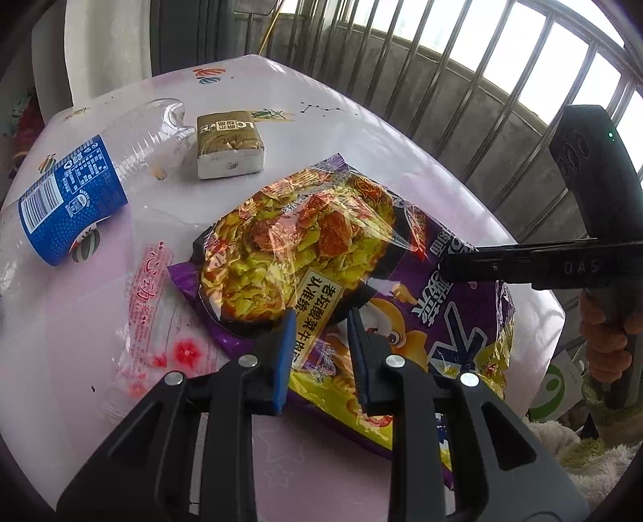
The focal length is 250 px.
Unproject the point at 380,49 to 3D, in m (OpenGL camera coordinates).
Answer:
(0.262, 0.929, -0.798)

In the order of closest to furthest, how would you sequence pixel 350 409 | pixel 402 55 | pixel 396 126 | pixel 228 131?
pixel 350 409 → pixel 228 131 → pixel 402 55 → pixel 396 126

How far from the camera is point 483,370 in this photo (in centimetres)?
12.1

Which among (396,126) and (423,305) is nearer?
(423,305)

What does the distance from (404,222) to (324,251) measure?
60 mm

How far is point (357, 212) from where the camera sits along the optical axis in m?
0.157

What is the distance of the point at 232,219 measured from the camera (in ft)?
0.451

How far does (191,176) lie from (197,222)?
0.053 meters

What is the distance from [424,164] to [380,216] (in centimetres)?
14.5

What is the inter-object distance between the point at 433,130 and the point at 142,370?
1.057m

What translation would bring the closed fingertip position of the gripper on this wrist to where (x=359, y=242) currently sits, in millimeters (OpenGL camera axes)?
(22, 43, -14)

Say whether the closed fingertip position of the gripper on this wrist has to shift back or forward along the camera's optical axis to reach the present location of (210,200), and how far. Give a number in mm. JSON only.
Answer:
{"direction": "forward", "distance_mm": 34}

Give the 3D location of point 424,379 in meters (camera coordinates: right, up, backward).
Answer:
(0.032, -0.038, -0.065)

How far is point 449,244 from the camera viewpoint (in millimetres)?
151

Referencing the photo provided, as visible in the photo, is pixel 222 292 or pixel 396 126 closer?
pixel 222 292

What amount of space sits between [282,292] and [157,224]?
0.344 feet

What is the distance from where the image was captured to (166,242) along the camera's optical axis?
0.455 feet

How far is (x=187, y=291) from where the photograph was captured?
0.118 m

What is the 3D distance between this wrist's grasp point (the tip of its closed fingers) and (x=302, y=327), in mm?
12

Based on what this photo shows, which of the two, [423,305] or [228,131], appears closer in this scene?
[423,305]

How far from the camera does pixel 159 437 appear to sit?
0.040 metres

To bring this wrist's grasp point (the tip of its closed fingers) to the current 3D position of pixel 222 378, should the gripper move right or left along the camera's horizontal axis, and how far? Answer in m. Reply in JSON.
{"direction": "left", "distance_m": 0.031}

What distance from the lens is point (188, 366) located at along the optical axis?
0.103 m

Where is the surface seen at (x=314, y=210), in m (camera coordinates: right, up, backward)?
(-0.005, 0.028, -0.150)

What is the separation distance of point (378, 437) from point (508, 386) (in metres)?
0.118

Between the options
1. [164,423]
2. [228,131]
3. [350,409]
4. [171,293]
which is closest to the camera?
[164,423]

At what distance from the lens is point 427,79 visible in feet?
2.356
